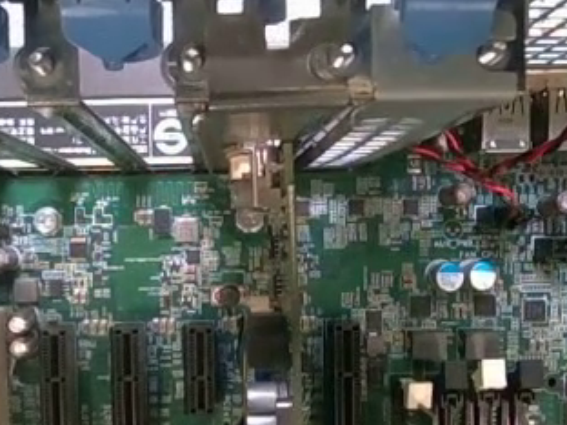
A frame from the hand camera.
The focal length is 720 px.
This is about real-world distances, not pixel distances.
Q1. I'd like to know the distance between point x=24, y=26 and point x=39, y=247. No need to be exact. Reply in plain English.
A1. The 3D distance between point x=24, y=26 and point x=39, y=247 comes to 0.12m.

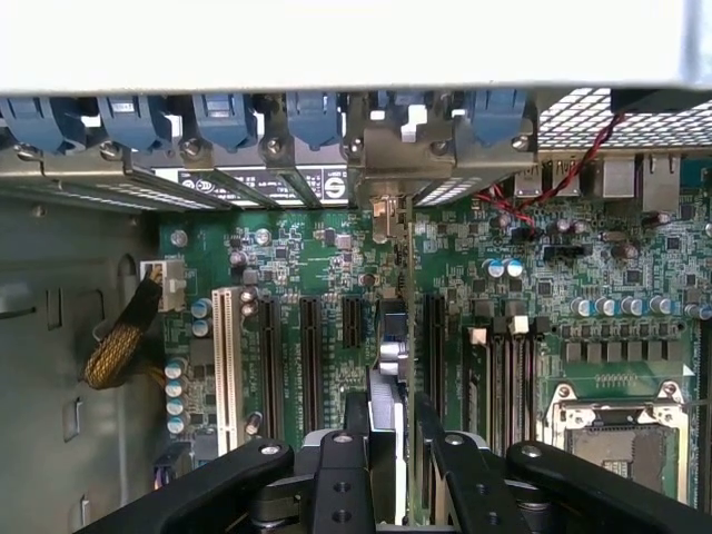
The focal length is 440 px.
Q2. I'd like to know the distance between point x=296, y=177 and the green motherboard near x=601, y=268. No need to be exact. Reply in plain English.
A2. The 3D distance between point x=296, y=177 and the green motherboard near x=601, y=268 comes to 0.17m.

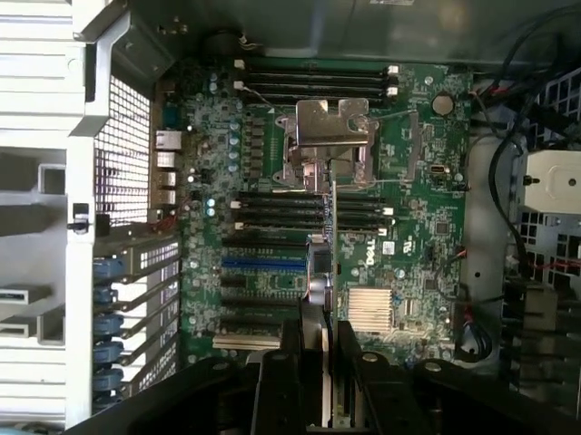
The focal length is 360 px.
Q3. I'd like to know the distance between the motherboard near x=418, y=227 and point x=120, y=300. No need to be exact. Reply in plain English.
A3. The 3D distance between the motherboard near x=418, y=227 and point x=120, y=300 comes to 0.28m.

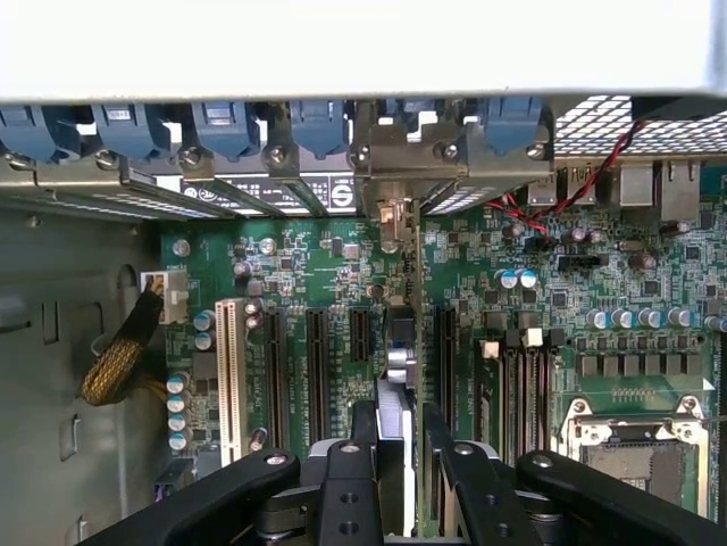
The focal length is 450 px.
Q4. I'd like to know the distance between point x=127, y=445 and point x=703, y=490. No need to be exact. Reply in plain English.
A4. The 3D distance between point x=127, y=445 and point x=703, y=490 comes to 0.28m.

